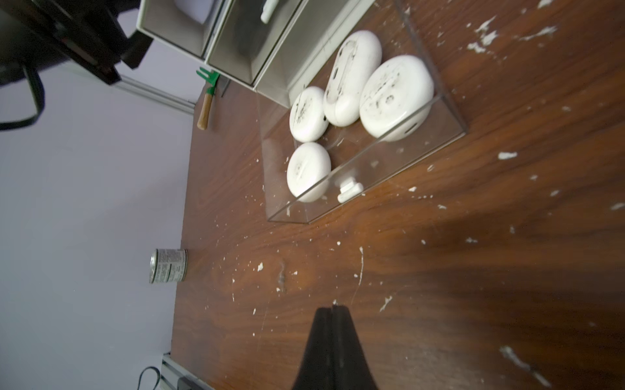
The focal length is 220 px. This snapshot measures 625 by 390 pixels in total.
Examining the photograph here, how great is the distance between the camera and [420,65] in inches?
5.26

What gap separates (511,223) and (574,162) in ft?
0.111

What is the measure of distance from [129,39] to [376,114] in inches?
10.21

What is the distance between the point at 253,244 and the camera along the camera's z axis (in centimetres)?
30.7

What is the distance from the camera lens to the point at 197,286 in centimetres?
47.7

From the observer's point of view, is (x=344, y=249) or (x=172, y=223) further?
(x=172, y=223)

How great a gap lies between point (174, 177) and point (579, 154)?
2.769ft

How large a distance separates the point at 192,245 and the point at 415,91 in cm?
60.3

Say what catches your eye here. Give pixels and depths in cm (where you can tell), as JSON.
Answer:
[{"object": "small white handle", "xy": [350, 191], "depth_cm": 17.3}, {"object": "clear bottom drawer", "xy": [389, 158]}]

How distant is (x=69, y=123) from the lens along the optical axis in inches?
22.89

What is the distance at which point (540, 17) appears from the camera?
0.369 feet

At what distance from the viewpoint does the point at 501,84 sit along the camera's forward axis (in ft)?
0.396

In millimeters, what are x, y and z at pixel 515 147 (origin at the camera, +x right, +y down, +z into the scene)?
(98, -23, 111)

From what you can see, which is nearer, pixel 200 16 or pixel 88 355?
pixel 200 16

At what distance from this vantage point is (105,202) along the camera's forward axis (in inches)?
22.68

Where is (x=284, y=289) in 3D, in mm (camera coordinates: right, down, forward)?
(-41, 94, 235)

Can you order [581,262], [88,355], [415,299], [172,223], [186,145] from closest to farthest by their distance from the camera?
[581,262], [415,299], [88,355], [172,223], [186,145]

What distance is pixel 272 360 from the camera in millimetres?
231
